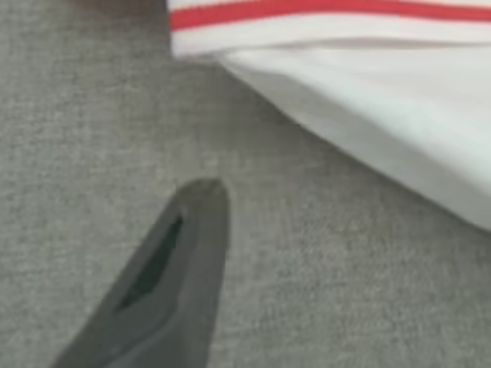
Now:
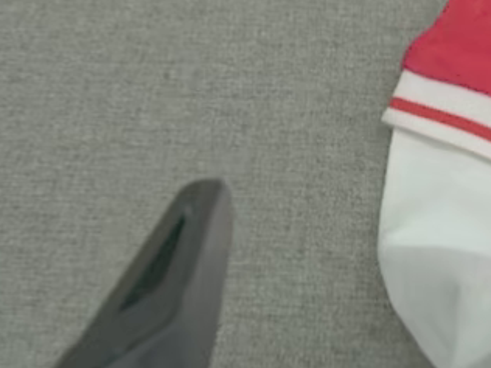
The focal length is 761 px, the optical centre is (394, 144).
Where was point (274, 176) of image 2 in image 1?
out of view
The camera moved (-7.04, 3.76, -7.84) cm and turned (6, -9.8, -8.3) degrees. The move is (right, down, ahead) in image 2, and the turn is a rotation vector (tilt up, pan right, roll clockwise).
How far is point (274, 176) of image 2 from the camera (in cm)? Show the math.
Same point in image 1: out of view, so can't triangulate
Depth by eye ≈ 21.0 cm
